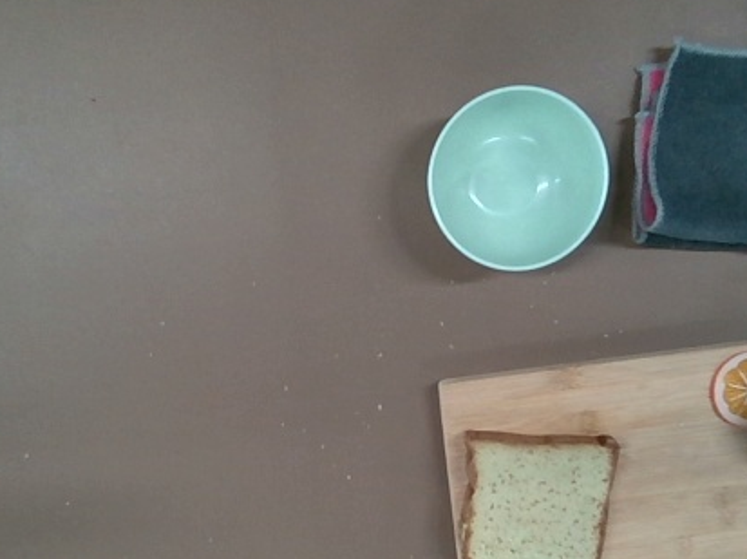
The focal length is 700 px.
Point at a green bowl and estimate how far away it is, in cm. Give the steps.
Position in the image: (518, 172)
Edges: (453, 243), (583, 112)
Span in pixels = sqrt((583 - 453)^2 + (243 - 112)^2) = 185 px
Physical span ≈ 12.0 cm
Depth = focal length * physical span / span in pixels = 700 * 12.0 / 185 = 45.4 cm
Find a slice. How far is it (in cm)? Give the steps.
Position in the image: (534, 520)
Edges: (461, 519), (604, 525)
Span in pixels = sqrt((604 - 461)^2 + (525 - 519)^2) = 143 px
Physical span ≈ 11.0 cm
Depth = focal length * physical span / span in pixels = 700 * 11.0 / 143 = 53.8 cm
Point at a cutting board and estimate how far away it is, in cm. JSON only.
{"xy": [682, 538], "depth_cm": 55.4}
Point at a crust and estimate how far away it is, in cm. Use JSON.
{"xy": [472, 438], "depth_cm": 52.5}
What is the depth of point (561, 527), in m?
0.54
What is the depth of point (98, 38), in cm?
50.0
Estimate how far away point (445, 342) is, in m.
0.54
